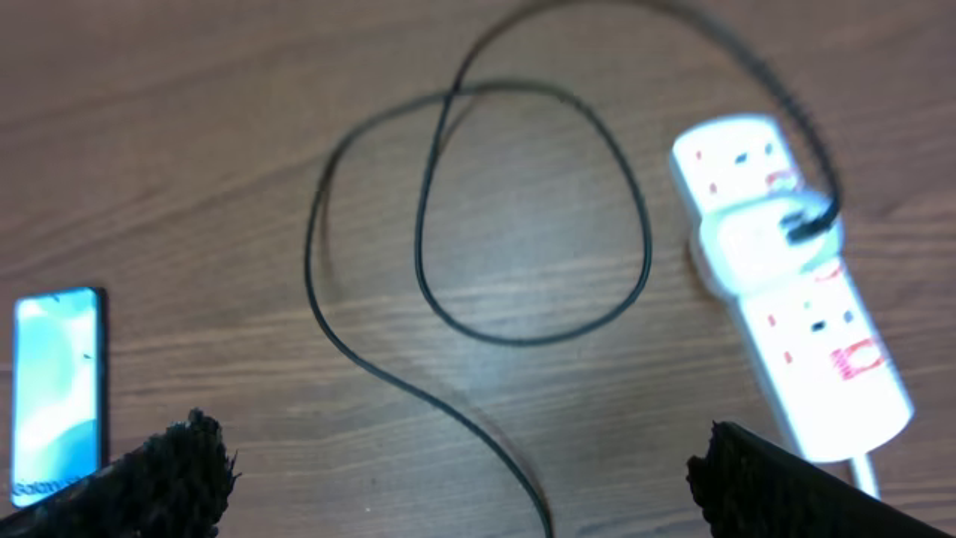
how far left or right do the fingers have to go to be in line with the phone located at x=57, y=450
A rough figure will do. About 31cm left, I think.
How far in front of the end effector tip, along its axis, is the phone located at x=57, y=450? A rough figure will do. About 19cm along the axis.
